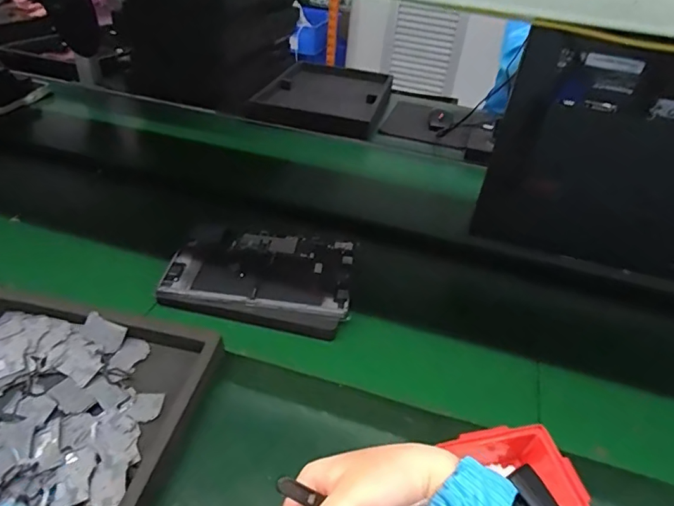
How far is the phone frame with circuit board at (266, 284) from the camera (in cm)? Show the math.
Endpoints: (167, 265), (350, 301)
Actual size ≈ 26.7 cm
Size in pixels = sqrt((350 - 167)^2 + (301 - 265)^2) = 187 px
Focal length ≈ 480 px
Distance = focal length * actual size / size in pixels = 480 * 26.7 / 187 = 68.5 cm
